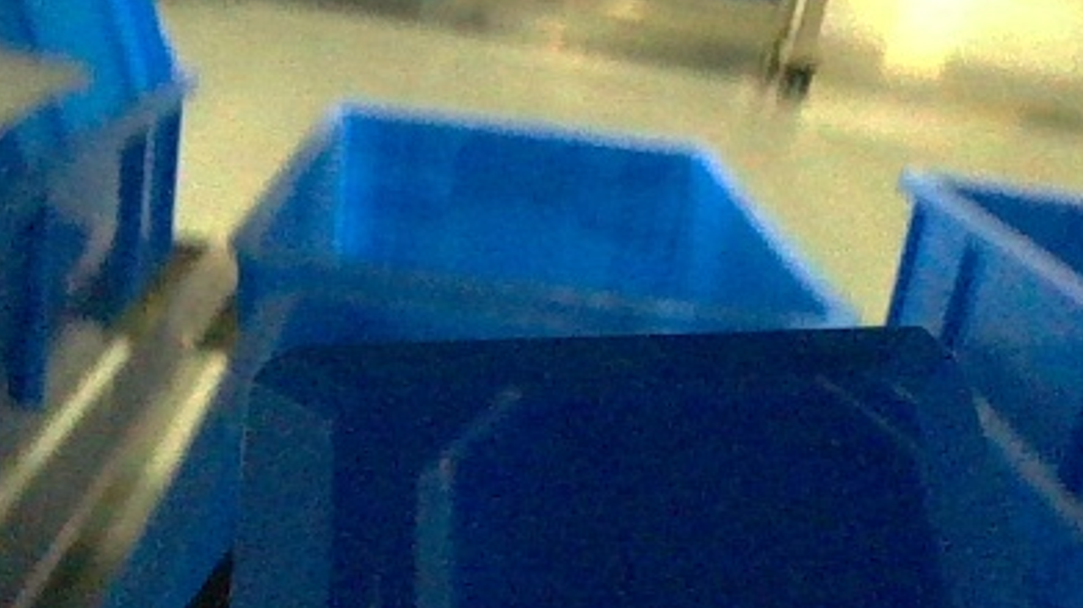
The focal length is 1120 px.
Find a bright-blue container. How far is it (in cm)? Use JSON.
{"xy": [459, 216], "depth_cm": 94.2}
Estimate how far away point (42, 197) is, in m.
0.591
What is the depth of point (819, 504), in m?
0.064
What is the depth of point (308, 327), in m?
0.510
